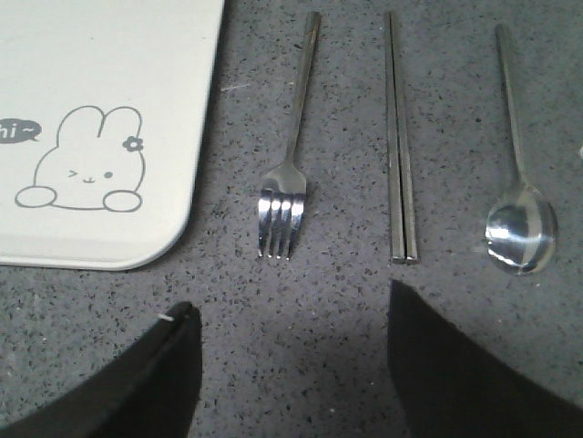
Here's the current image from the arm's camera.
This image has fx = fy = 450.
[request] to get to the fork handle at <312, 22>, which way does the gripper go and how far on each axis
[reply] Right by 1.2 centimeters, then up by 8.2 centimeters, then forward by 23.9 centimeters
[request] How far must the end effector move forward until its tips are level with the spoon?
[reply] Around 12.8 centimeters
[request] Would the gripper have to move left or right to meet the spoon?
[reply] Right
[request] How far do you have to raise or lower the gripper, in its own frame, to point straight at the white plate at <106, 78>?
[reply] Up by 4.8 centimeters
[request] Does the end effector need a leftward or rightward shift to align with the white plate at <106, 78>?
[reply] Left
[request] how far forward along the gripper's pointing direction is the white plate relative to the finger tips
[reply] Around 19.7 centimeters
